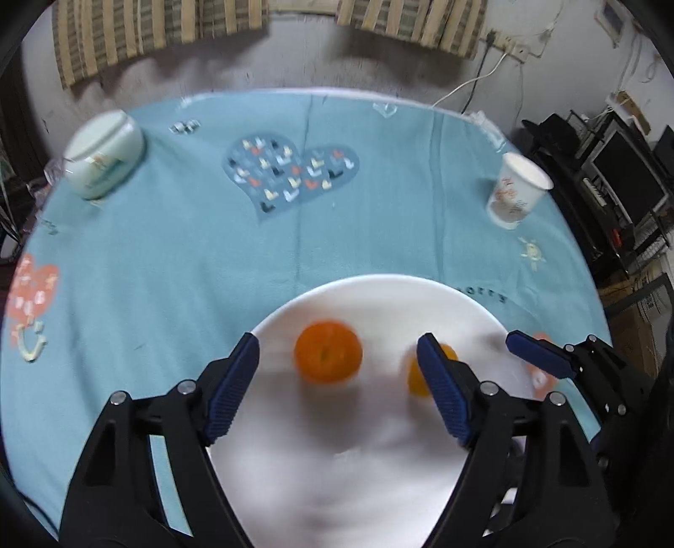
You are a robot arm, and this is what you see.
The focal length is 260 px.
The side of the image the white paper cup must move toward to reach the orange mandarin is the left.
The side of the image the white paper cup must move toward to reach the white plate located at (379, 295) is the left.
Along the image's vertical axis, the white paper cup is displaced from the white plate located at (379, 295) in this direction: up.
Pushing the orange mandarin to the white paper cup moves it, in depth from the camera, farther
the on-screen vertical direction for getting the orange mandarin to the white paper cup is up
